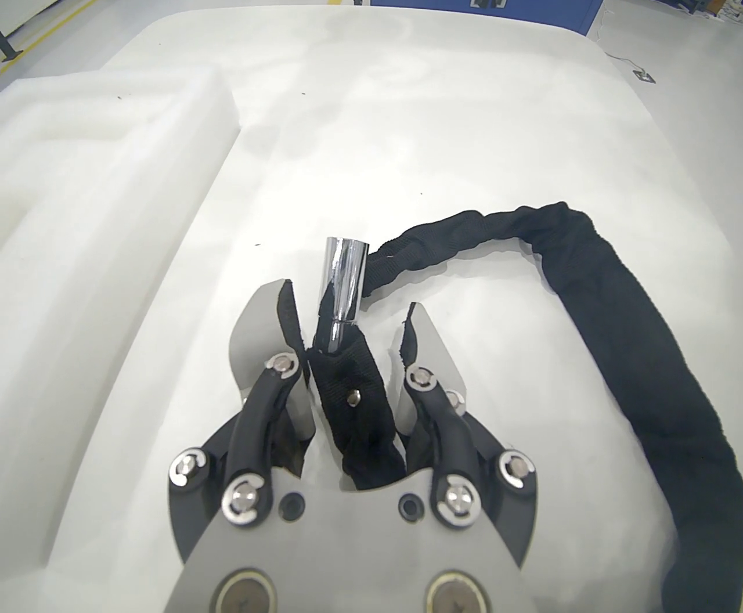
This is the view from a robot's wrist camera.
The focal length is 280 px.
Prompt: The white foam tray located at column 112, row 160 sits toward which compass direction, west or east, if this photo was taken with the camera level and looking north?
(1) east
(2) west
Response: 2

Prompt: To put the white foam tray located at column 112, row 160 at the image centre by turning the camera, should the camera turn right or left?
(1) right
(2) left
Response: 2

